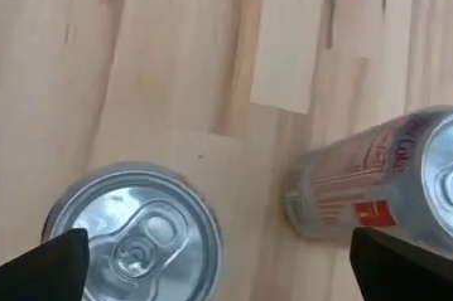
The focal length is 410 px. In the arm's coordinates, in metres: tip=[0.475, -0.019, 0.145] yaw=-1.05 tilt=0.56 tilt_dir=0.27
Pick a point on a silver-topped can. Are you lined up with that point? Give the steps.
Silver-topped can: at (131, 256)
Going straight down, the gripper lands at: (207, 243)
Error right in the image ≈ -0.024 m
Error up in the image ≈ -0.004 m
Image right, in the arm's axes = (cos(yaw), sin(yaw)) = (cos(-1.05), sin(-1.05)) = (0.498, -0.867)
Image up, in the arm's axes = (-sin(yaw), cos(yaw)) = (0.867, 0.498)
Move = error right · image right + error up · image up = -0.024 · (0.498, -0.867) + (-0.004) · (0.867, 0.498) = (-0.015, 0.019) m
Target = tip + move = (0.475, -0.019) + (-0.015, 0.019) = (0.460, 0.000) m
Distance to move = √((-0.015)² + 0.019²) = 0.024 m
Lined up (within 0.02 m)? 0.024 ≥ 0.02, so no
